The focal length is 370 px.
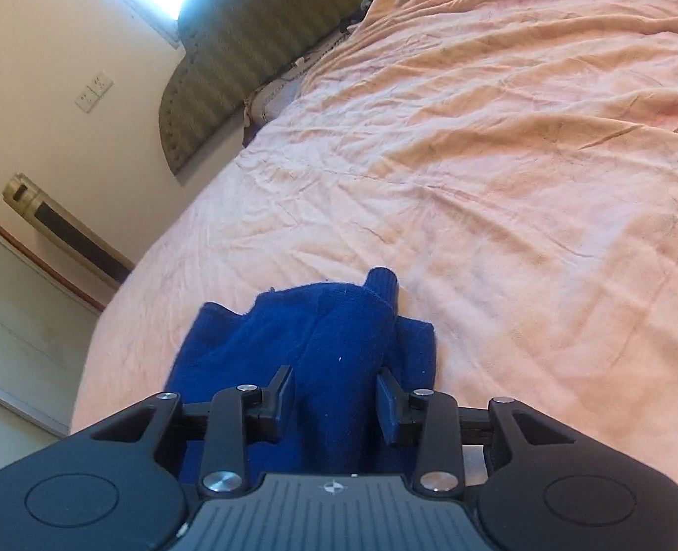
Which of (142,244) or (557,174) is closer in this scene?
(557,174)

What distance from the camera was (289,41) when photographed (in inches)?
52.23

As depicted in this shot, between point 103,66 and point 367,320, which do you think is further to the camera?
point 103,66

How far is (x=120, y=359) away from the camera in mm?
484

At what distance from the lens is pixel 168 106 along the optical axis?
1.258 m

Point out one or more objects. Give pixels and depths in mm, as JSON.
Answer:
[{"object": "socket plate", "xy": [89, 95], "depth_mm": 1125}, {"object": "sheet", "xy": [533, 204], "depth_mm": 193}, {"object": "blue garment", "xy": [337, 333], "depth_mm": 156}, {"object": "striped padded headboard", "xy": [237, 54], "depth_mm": 1270}]

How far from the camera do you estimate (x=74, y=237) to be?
3.824 ft

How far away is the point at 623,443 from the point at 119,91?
1.688 metres

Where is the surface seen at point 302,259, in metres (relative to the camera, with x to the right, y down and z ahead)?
(-0.032, -0.014, 0.322)

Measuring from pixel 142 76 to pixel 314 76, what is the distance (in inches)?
38.55

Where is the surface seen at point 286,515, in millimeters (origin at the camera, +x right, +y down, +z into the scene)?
(-8, 37, 48)

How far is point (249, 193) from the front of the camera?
1.683ft

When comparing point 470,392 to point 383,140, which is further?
point 383,140

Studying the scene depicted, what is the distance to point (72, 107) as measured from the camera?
1108mm

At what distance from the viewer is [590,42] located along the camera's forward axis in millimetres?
230

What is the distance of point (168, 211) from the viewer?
57.57 inches

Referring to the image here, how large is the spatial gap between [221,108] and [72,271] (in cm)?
98.6

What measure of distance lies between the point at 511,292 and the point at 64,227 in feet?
4.972
